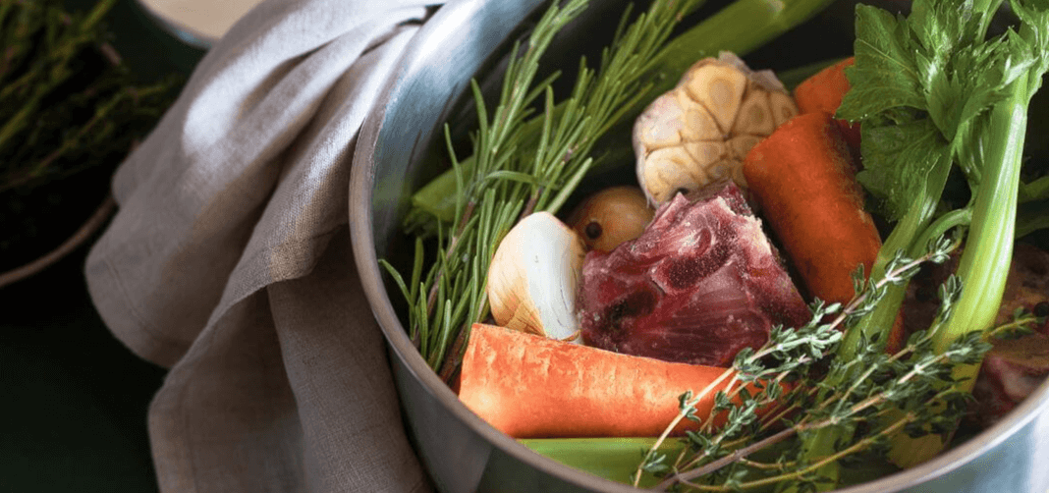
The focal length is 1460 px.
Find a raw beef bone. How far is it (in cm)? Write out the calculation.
Pixel: (690, 284)
Endpoints: (579, 311), (780, 263)
Apparent size = √((780 - 579)² + (311 - 263)²) = 207 px
Physical size ≈ 7.1 cm
Depth = focal length · physical size / apparent size = 1460 · 7.1 / 207 = 50.1 cm
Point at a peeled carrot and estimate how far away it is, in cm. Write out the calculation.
Pixel: (573, 387)
Endpoints: (462, 374), (711, 402)
Apparent size = √((711 - 462)² + (402 - 374)²) = 251 px
Physical size ≈ 8.4 cm
Depth = focal length · physical size / apparent size = 1460 · 8.4 / 251 = 48.9 cm
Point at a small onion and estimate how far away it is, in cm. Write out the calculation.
Pixel: (537, 278)
Endpoints: (535, 334), (539, 212)
Apparent size = √((539 - 535)² + (334 - 212)²) = 122 px
Physical size ≈ 4.3 cm
Depth = focal length · physical size / apparent size = 1460 · 4.3 / 122 = 51.5 cm
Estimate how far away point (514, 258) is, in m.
0.51
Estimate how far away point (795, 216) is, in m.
0.54
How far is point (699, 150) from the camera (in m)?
0.56
